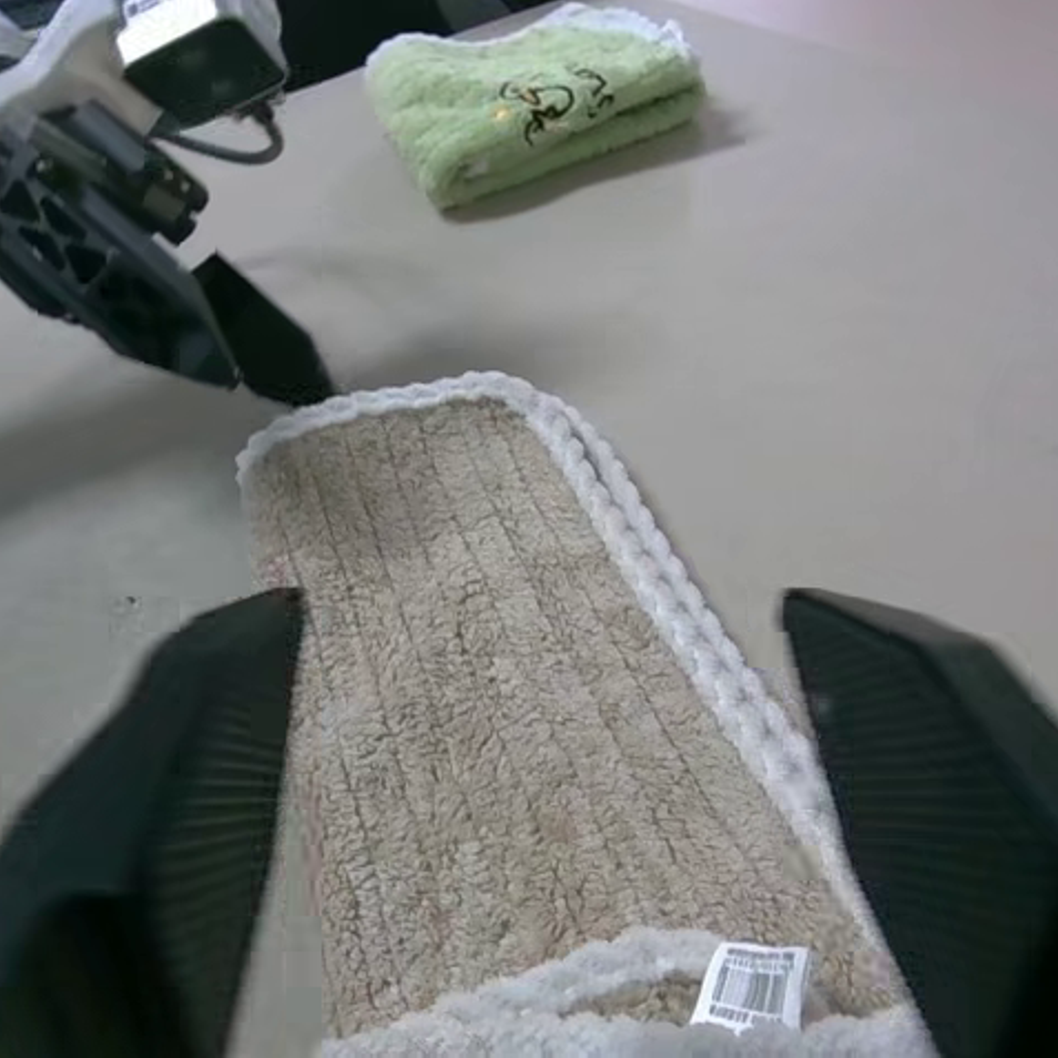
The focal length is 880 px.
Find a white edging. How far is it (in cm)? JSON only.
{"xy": [777, 753], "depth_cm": 19.3}
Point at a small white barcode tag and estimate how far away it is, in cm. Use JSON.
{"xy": [753, 985], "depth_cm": 14.7}
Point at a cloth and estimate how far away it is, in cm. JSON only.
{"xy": [540, 764], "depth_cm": 20.4}
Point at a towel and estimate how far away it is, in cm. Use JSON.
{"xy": [486, 116], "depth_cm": 40.4}
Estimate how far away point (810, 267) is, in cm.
33.7
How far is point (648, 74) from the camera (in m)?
0.41
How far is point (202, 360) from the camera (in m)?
0.26
